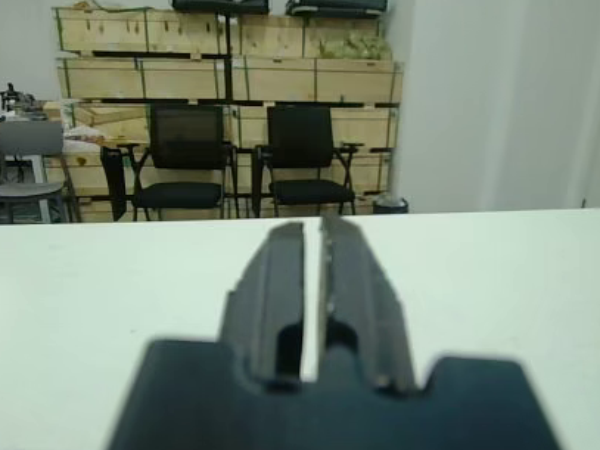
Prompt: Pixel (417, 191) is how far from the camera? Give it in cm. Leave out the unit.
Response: 267.0

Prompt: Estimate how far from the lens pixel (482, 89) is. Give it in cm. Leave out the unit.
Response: 251.5

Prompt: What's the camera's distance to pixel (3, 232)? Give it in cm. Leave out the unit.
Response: 58.6

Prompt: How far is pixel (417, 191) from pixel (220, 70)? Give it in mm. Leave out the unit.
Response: 1373

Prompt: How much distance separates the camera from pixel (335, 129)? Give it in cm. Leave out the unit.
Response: 277.3

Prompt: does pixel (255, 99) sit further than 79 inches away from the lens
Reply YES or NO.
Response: YES

